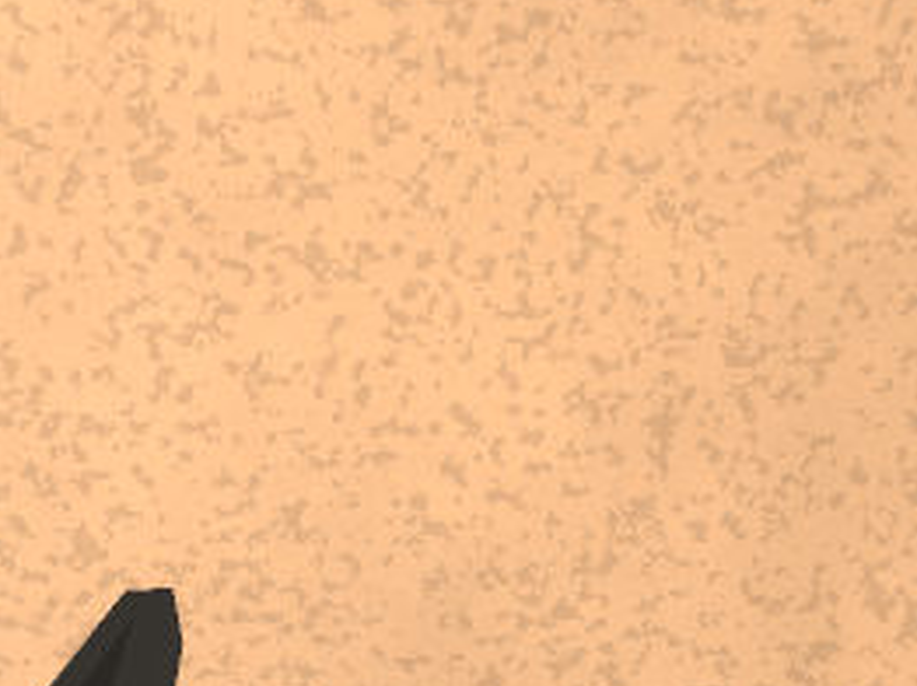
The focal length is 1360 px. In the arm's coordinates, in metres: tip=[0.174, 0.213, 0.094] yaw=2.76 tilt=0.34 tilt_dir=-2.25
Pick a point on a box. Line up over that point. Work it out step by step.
Box: at (379, 285)
Spot straight below the gripper: (475, 275)
Error right in the picture ≈ -0.014 m
Error up in the picture ≈ 0.000 m
Picture right, in the arm's axes = (cos(yaw), sin(yaw)) = (cos(2.76), sin(2.76)) = (-0.928, 0.372)
Picture up, in the arm's axes = (-sin(yaw), cos(yaw)) = (-0.372, -0.928)
Move = error right * picture right + error up * picture up = -0.014 * (-0.928, 0.372) + 0.000 * (-0.372, -0.928) = (0.013, -0.005) m
Goal = tip + move = (0.174, 0.213) + (0.013, -0.005) = (0.187, 0.208) m
Distance to move = sqrt(0.013^2 + (-0.005)^2) = 0.014 m
Lined up before the move (within 0.02 m)? 0.014 < 0.02, so yes
